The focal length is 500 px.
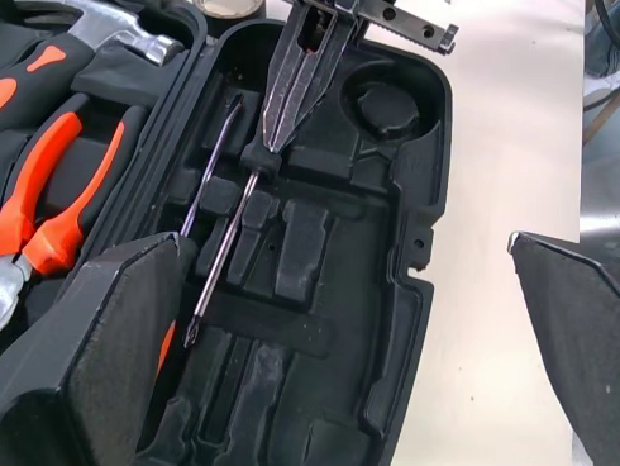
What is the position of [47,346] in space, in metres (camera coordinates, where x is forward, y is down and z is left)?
(0.062, 0.014, 0.033)

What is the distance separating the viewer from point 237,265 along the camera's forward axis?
236 mm

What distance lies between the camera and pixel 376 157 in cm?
26.8

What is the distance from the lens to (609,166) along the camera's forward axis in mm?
453

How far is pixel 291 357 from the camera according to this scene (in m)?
0.223

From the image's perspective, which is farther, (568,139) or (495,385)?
(568,139)

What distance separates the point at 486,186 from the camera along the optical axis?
0.282 m

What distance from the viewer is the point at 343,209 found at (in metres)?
0.257

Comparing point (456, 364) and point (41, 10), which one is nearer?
point (456, 364)

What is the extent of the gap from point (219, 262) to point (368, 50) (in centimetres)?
15.3

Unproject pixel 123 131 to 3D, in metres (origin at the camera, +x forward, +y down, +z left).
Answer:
(0.255, -0.052, 0.096)

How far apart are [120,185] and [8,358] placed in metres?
0.189

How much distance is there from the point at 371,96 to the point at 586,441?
0.761ft

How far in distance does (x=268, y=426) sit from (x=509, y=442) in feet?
0.352

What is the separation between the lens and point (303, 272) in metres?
0.233

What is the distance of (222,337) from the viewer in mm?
224

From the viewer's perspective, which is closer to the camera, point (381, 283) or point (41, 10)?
point (381, 283)
